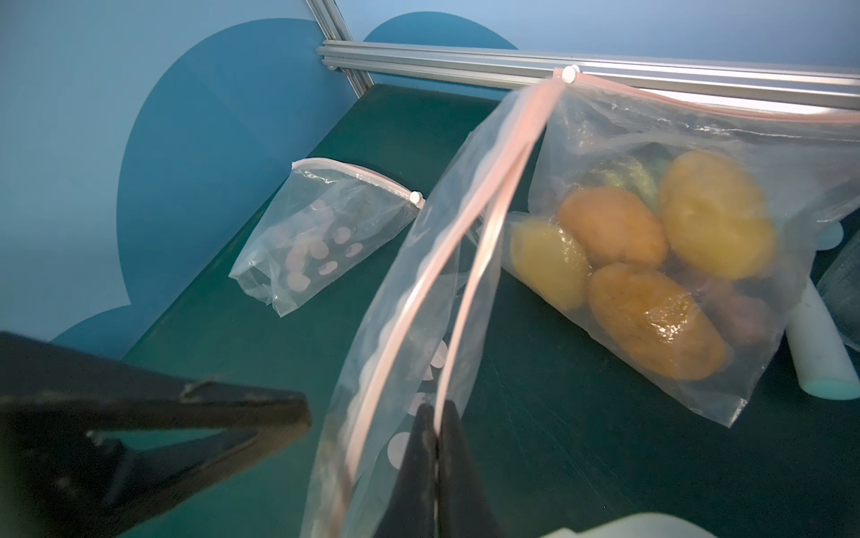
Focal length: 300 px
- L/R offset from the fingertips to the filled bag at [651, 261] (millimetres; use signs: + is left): -165
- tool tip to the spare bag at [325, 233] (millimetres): 337
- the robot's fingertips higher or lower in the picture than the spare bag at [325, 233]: lower
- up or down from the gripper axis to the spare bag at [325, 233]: down
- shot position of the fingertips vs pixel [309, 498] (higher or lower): higher
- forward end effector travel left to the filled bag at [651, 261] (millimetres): 139
